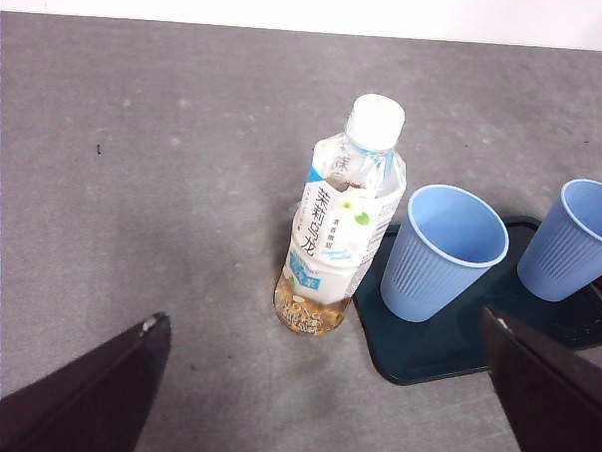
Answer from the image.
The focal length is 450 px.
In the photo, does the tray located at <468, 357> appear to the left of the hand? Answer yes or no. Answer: no
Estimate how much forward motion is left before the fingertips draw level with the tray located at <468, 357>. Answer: roughly 0.222 meters
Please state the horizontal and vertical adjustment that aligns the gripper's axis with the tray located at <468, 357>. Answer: right 0.123 meters, then down 0.185 meters
